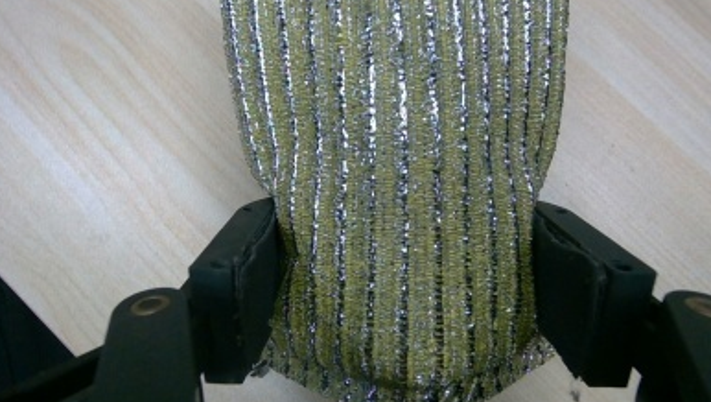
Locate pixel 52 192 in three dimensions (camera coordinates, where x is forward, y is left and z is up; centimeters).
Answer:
(13.8, 10.4, 0.3)

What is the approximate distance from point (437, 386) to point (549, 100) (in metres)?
0.063

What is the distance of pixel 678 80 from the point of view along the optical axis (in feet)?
0.474

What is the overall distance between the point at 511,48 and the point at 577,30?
0.302ft

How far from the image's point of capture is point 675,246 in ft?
0.449

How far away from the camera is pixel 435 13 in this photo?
7.4 centimetres

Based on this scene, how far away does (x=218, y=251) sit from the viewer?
0.240 ft

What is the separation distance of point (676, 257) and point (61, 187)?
0.705 feet

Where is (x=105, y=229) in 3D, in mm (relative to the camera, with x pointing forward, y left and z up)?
(137, 85, -10)

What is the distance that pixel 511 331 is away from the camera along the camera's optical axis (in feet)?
0.268

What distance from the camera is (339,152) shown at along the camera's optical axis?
0.080 meters

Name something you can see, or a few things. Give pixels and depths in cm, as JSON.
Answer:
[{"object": "shiny sponge", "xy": [393, 165], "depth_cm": 7.8}]

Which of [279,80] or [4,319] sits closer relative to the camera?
[279,80]

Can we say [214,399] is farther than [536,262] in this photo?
Yes

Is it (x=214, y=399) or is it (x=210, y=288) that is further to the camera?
(x=214, y=399)

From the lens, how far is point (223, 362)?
7.2 cm

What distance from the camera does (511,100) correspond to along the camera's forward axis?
0.080 m

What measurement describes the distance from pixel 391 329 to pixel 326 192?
30 mm
